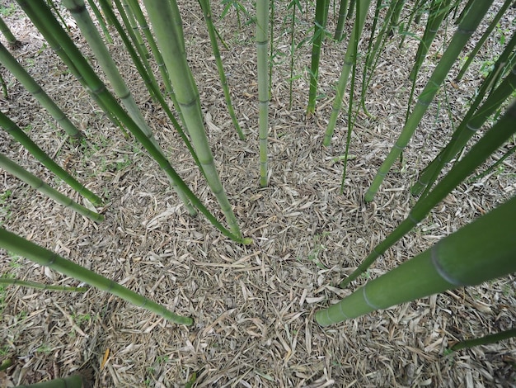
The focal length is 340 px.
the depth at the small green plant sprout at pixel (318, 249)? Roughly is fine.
1.5 m.
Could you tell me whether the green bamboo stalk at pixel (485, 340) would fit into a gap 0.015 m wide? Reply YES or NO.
NO.
